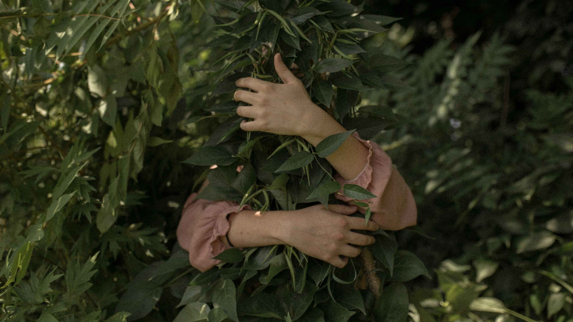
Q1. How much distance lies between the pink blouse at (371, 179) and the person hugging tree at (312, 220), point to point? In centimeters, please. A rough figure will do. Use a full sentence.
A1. distance from the pink blouse at (371, 179) to the person hugging tree at (312, 220) is roughly 12 cm

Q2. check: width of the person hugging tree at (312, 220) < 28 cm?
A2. No

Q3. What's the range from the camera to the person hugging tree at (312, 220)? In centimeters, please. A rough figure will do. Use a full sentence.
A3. The distance from the camera to the person hugging tree at (312, 220) is 98 cm.

